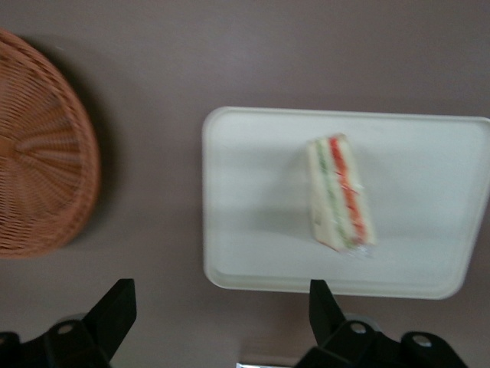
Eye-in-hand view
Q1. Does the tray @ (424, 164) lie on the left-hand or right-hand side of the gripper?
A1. right

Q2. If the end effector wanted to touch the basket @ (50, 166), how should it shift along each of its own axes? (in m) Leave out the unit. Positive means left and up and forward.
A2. (0.255, 0.041, 0.250)

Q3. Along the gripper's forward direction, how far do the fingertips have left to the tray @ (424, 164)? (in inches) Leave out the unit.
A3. 9.3

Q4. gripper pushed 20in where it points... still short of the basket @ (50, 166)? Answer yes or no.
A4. no

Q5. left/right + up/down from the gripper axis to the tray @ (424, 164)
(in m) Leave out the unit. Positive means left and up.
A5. (-0.248, 0.045)

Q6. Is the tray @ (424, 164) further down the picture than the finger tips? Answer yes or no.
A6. no

